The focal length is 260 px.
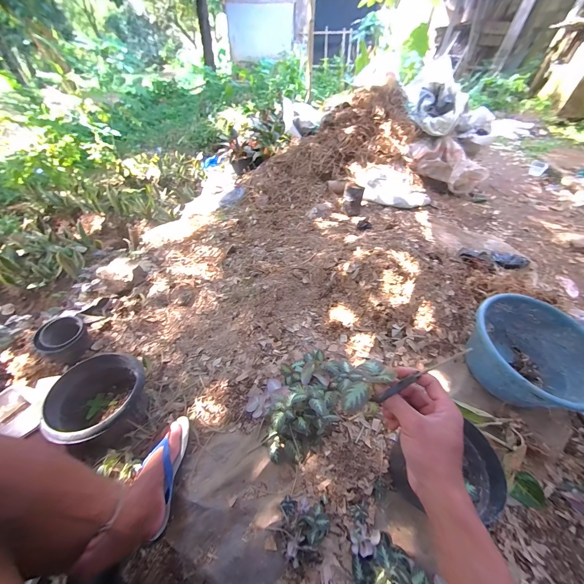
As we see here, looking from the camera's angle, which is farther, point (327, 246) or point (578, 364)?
point (327, 246)

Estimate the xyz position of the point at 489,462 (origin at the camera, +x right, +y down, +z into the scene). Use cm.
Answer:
(45.0, 38.8, 60.3)

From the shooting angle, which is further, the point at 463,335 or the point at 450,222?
the point at 450,222

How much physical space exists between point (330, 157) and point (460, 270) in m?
1.175

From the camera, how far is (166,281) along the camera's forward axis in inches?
51.80

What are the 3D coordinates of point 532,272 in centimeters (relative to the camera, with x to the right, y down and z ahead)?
(115.9, -9.3, 127.7)

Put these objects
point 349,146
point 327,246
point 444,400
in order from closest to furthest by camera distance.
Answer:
point 444,400, point 327,246, point 349,146

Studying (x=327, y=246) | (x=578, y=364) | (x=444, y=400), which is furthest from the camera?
(x=327, y=246)

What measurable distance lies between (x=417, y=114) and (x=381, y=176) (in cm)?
63.8

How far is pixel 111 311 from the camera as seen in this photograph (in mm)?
1144

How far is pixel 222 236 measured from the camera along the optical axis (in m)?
1.554

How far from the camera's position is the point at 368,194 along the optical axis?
1707 mm

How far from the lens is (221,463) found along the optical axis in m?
0.694

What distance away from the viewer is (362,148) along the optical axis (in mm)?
1828

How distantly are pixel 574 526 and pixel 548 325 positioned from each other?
2.108 ft

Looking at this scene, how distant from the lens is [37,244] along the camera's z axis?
205.1cm

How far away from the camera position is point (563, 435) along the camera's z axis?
782 mm

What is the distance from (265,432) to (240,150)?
81.72 inches

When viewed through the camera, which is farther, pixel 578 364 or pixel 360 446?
pixel 578 364

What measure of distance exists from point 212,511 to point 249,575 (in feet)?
0.468

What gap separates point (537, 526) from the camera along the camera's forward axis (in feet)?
2.087

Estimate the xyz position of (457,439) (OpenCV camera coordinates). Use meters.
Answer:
(0.189, 0.168, 0.303)

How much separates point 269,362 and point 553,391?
880 millimetres
